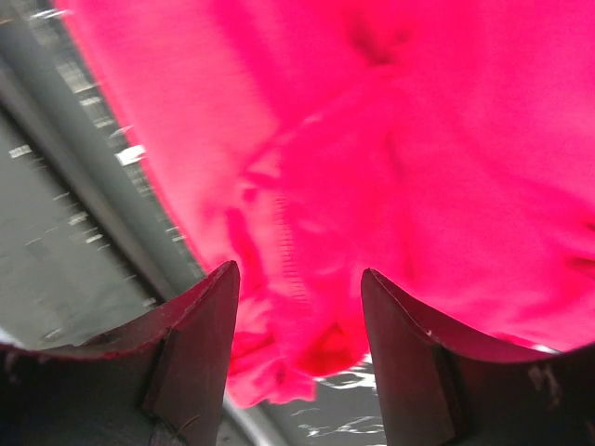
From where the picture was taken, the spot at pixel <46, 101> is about 16.2 cm away.
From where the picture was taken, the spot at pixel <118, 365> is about 5.4 cm away.
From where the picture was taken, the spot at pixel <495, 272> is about 18.2 cm away.
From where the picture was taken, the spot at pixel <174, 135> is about 16.2 cm away.
